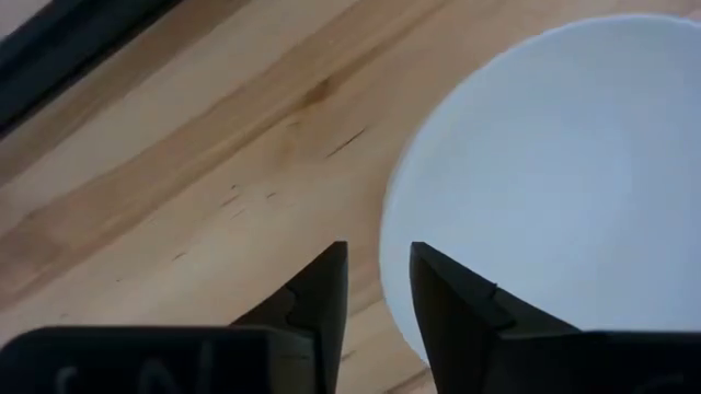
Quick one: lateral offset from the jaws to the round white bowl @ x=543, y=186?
right 8 cm

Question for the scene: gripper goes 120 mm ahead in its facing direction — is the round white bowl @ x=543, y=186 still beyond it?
nope

